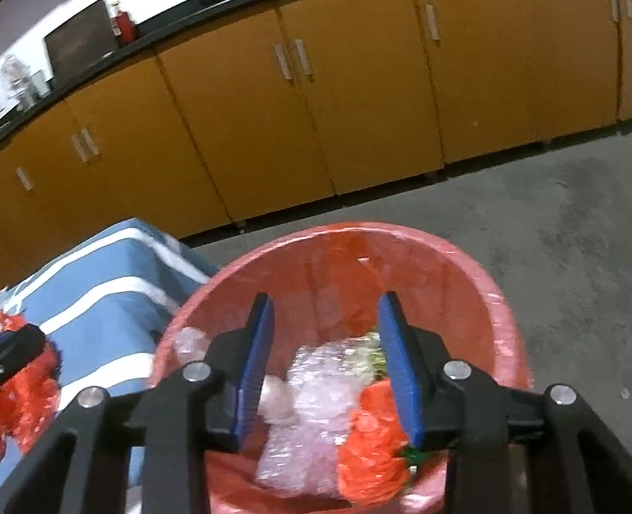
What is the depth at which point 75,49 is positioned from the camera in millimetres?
1193

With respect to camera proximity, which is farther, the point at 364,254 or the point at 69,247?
the point at 69,247

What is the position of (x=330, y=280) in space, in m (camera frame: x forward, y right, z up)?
(0.377, 0.015, -0.025)

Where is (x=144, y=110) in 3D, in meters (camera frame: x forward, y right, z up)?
(0.962, -0.538, 0.437)

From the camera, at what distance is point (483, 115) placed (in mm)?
1001

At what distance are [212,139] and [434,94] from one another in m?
0.693

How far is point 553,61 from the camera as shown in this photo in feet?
2.805

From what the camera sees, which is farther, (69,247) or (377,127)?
(69,247)

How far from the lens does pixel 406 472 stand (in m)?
0.265

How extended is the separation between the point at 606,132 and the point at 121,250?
5.419 feet

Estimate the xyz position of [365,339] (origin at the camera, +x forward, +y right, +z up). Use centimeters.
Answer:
(39.5, 5.4, -9.3)

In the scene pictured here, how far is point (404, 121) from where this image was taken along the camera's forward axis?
1021 mm

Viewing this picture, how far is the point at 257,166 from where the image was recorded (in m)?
1.113

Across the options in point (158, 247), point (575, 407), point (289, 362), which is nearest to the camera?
point (575, 407)

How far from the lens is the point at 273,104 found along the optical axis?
3.208 ft

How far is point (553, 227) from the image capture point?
865mm

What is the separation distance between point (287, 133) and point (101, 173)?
0.682 meters

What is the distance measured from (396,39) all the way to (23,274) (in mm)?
1848

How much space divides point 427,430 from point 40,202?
1600mm

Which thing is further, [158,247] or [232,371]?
[158,247]

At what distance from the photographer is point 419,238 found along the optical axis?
0.304 metres

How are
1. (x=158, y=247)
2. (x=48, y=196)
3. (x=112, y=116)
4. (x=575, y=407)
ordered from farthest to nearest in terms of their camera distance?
(x=48, y=196), (x=112, y=116), (x=158, y=247), (x=575, y=407)

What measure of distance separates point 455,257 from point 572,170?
1.096m
